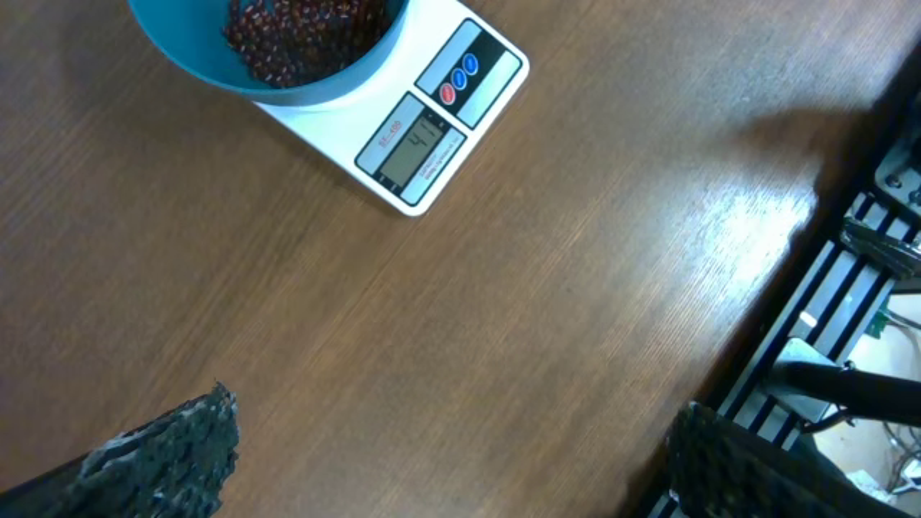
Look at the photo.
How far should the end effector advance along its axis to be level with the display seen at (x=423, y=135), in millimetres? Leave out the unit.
280
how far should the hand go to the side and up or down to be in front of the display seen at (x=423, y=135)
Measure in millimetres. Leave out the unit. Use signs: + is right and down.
(-28, -3)
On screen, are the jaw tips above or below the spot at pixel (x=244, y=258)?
below
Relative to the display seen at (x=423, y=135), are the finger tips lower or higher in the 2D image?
lower
